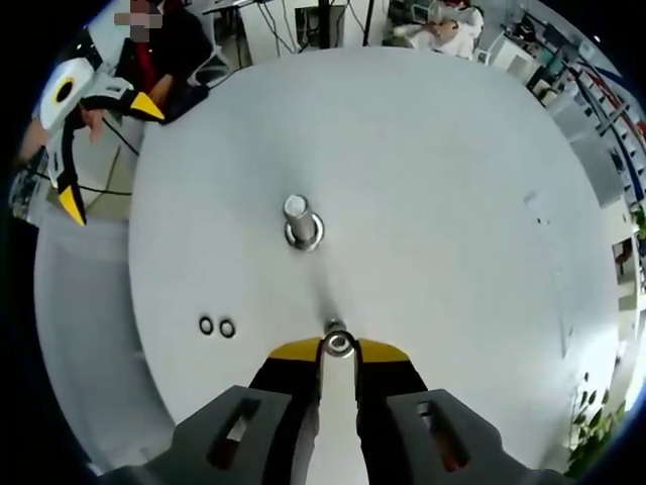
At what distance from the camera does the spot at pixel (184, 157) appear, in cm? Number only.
23.2
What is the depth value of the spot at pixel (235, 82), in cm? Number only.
27.5
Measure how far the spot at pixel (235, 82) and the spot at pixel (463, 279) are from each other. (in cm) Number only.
46.3
